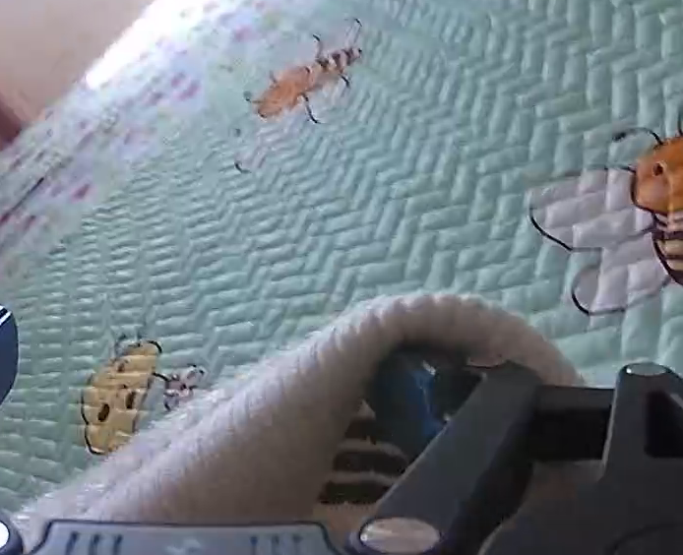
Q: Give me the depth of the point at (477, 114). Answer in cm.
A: Approximately 42.7 cm
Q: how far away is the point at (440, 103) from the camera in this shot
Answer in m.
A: Approximately 0.460 m
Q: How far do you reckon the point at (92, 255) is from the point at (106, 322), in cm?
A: Approximately 14.4 cm
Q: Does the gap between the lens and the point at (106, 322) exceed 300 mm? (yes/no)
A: Yes
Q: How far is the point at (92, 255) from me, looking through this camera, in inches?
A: Approximately 27.0 in
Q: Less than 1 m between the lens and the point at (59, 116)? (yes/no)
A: No
